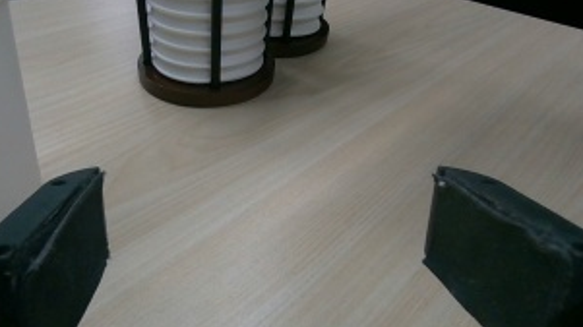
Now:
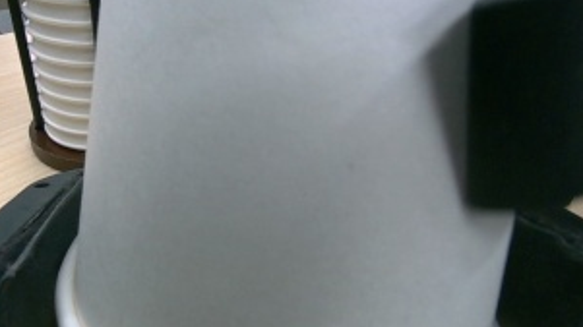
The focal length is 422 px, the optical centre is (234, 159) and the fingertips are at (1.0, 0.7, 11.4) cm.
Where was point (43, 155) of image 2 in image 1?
[152, 88]
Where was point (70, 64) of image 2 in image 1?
out of view
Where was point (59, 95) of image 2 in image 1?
[173, 29]
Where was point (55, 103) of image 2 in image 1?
[168, 37]
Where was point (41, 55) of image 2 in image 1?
out of view
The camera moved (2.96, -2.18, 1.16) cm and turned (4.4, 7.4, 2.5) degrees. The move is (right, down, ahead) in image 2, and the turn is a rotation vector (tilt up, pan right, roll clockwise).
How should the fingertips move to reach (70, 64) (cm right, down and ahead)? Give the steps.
Same point in image 1: out of view, so can't triangulate
Depth by eye ≈ 24.5 cm
Right of the camera = (x − centre x) × depth / focal length = (70 − 234) × 24.5 / 422 = -9.5 cm
Down from the camera = (y − centre y) × depth / focal length = (64 − 159) × 24.5 / 422 = -5.5 cm
From the fingertips = (right, down, depth) − fingertips = (-9.5, -5.5, 24.5) − (1.0, 0.7, 11.4) = (-10.5, -6.2, 13.1) cm
Between the fingers? no
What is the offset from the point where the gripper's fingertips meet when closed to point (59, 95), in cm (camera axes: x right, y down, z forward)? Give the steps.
Same point in image 1: (173, 29)
Lens distortion: small
Without the rotation = (173, 29) rotated by (-4.4, -7.4, -2.5) degrees = (113, 65)
Parallax in x = 113 − 59 = 54 px
Pixels from centre = 113 − 234 = -121 px
Depth = (focal length × move right − pixels from centre × move ahead) / parallax = (422 × 2.96 − (-121) × 1.16) / 54 = (1249.12 − (-140.36)) / 54 = 1389.48 / 54 = 25.7 cm
Right of the camera = (x − centre x) × depth / focal length = (59 − 234) × 25.7 / 422 = -10.7 cm
Down from the camera = (y − centre y) × depth / focal length = (95 − 159) × 25.7 / 422 = -3.9 cm
From the fingertips = (right, down, depth) − fingertips = (-10.7, -3.9, 25.7) − (1.0, 0.7, 11.4) = (-11.7, -4.6, 14.3) cm
Between the fingers? no
